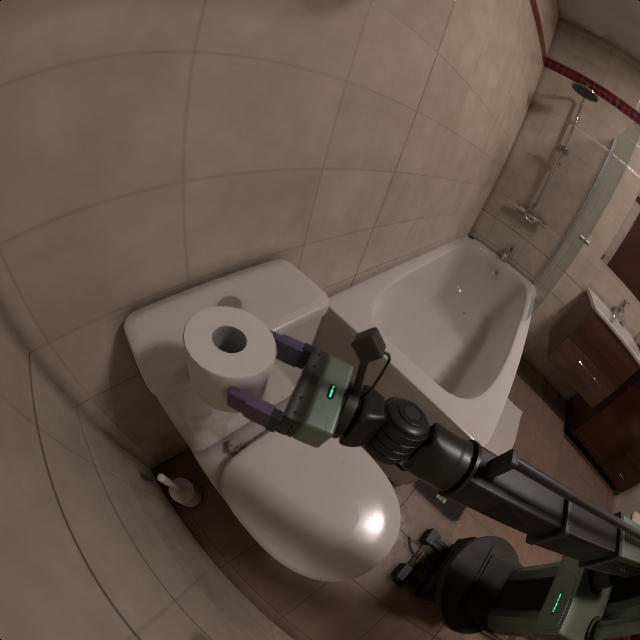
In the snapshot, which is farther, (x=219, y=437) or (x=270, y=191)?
(x=219, y=437)

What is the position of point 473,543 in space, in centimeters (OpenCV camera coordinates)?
(57.8, 84.2, 66.1)

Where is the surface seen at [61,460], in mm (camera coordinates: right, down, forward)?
(-387, 210, 235)

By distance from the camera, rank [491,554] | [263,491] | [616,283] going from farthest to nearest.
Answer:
[616,283], [491,554], [263,491]

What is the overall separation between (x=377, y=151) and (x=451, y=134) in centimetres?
44.6

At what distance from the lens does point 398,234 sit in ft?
3.281

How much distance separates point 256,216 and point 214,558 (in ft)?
3.651

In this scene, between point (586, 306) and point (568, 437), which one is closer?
point (586, 306)

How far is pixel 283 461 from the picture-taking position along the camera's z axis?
60.6cm

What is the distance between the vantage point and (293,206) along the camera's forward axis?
1.775 feet

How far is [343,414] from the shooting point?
0.880ft

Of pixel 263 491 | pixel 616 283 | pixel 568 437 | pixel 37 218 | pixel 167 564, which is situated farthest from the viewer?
pixel 568 437

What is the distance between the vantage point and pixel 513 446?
126.2cm

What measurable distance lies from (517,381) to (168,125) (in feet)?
7.673

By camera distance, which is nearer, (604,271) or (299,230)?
(299,230)

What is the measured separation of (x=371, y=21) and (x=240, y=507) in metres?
1.058

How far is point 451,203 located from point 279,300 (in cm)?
116.6

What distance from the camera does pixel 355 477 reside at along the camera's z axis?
61.4cm

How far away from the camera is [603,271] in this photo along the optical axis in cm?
117.1

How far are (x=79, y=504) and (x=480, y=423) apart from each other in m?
0.969

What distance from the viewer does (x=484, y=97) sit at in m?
0.699

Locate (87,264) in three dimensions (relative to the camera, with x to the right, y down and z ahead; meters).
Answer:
(-0.350, -0.083, 0.298)

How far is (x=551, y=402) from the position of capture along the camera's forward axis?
62.74 inches
